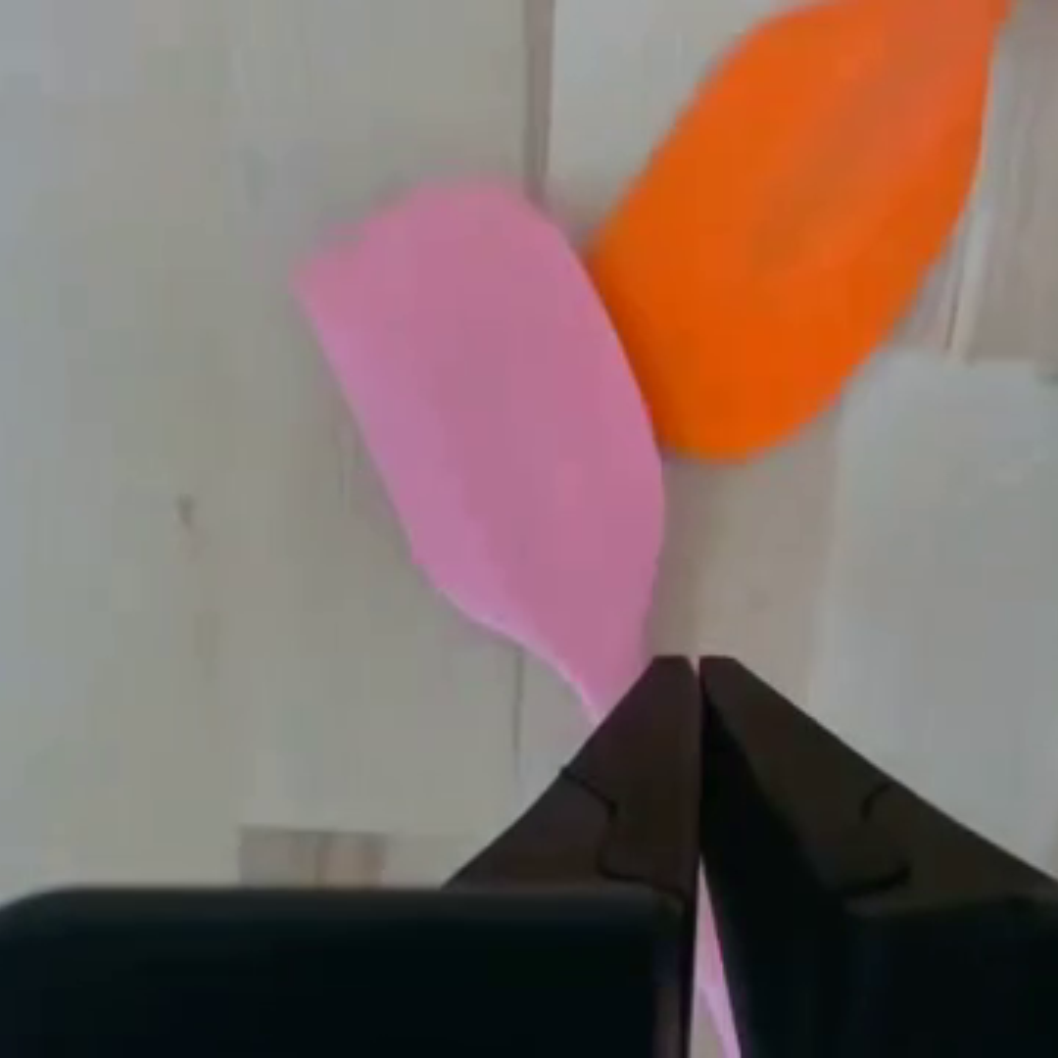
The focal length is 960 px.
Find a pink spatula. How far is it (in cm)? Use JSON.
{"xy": [504, 412], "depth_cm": 12.5}
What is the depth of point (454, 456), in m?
0.127
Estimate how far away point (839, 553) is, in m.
0.139
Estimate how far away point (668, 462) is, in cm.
13.3
